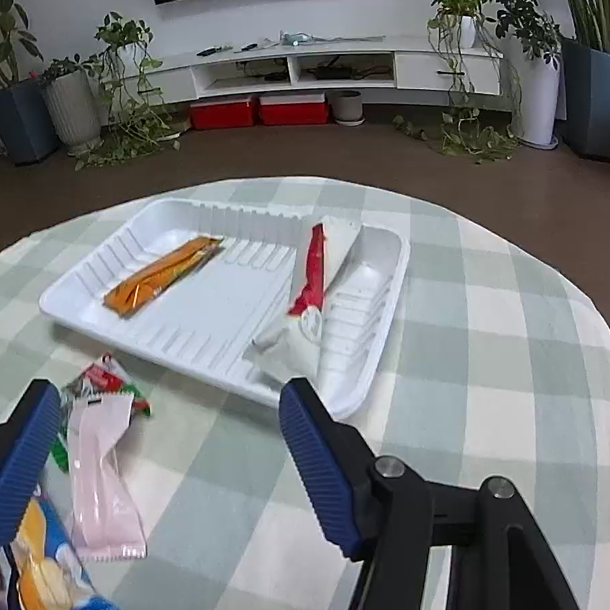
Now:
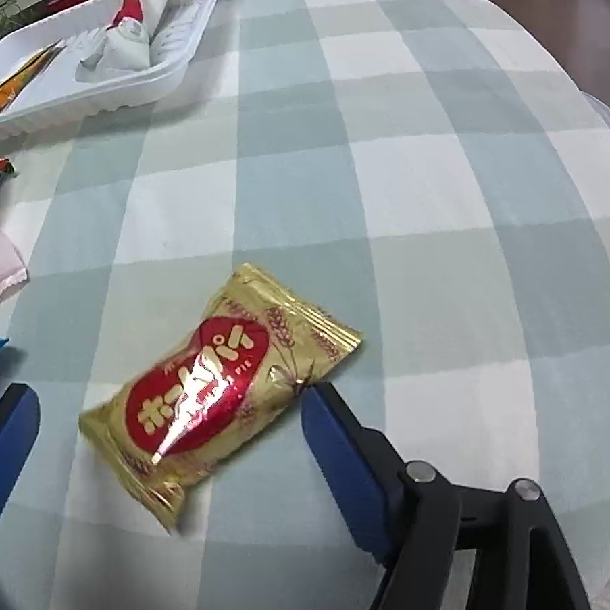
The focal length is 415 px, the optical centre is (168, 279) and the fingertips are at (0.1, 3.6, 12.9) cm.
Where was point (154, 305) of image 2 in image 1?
out of view
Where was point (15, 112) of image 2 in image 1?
[170, 361]
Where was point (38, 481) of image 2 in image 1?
out of view
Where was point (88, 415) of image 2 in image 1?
out of view
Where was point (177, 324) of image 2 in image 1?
out of view
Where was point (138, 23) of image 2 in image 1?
[318, 313]
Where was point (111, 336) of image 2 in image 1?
out of view
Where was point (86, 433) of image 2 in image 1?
out of view
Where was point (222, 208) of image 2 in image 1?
[334, 574]
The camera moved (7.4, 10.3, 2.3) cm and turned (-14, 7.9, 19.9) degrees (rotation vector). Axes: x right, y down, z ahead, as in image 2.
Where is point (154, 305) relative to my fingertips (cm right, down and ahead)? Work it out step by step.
Same point in image 1: out of view, so can't triangulate
Depth by eye ~ 16.6 cm
Right of the camera = (x - centre x) * depth / focal length = (154 - 168) * 16.6 / 415 = -0.6 cm
Down from the camera = (y - centre y) * depth / focal length = (305 - 279) * 16.6 / 415 = 1.0 cm
Offset = (right, down, depth) - fingertips = (-0.6, 1.0, 16.6) - (0.1, 3.6, 12.9) = (-0.7, -2.6, 3.7) cm
Would closing now pinch that exact spot? no
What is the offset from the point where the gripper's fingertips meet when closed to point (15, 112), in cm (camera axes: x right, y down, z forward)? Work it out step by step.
Same point in image 1: (170, 361)
Lens distortion: too large to triangulate
Depth by eye ~ 24.5 cm
Right of the camera ~ -10.1 cm
Down from the camera ~ -11.0 cm
Offset = (right, down, depth) - fingertips = (-10.1, -11.0, 24.5) - (0.1, 3.6, 12.9) = (-10.2, -14.6, 11.6) cm
Would closing now pinch that exact spot? no
